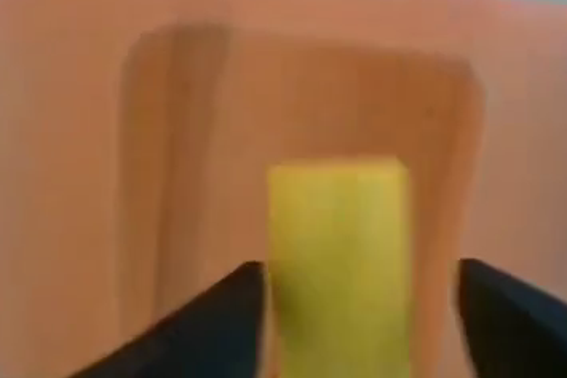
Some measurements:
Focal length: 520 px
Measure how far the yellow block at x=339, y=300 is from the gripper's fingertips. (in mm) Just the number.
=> 15
